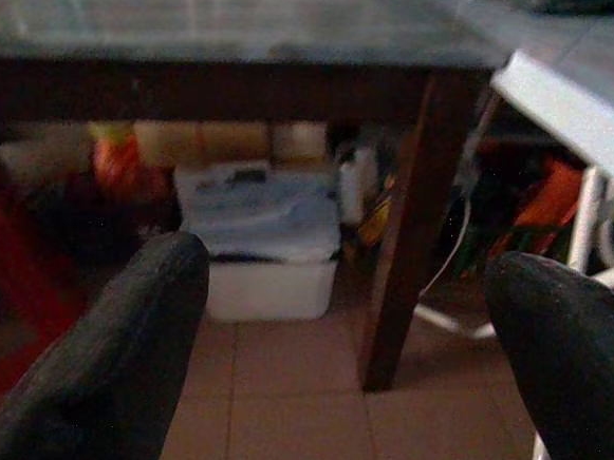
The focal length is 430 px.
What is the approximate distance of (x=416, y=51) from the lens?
40.5 centimetres

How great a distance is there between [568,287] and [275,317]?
0.962 m

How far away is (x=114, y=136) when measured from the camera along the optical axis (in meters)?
0.913

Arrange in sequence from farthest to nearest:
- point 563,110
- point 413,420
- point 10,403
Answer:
point 413,420, point 563,110, point 10,403

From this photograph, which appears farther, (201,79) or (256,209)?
(256,209)

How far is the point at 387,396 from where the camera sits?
89.2 centimetres

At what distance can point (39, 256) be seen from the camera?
829 mm

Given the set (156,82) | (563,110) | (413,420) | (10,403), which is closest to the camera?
(10,403)

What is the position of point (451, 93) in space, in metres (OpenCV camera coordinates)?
(0.149, -0.140, 0.441)

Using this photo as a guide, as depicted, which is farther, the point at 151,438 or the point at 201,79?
the point at 201,79

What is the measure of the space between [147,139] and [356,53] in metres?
0.615

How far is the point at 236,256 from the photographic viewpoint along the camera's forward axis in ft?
2.812

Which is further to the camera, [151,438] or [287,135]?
[287,135]

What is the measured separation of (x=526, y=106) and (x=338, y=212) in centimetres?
61.6

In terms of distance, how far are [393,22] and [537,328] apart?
45.7 cm

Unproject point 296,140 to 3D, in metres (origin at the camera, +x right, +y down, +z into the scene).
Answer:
(-0.024, -0.199, 0.970)

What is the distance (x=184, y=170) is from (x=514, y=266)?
91.4 centimetres

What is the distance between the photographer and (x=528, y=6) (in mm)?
565

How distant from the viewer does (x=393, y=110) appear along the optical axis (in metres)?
0.457

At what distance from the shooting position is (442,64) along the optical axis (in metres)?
0.416

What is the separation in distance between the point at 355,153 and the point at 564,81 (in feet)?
2.119

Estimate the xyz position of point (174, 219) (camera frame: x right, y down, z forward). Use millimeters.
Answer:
(-316, -23, 1044)

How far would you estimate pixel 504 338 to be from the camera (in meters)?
0.092
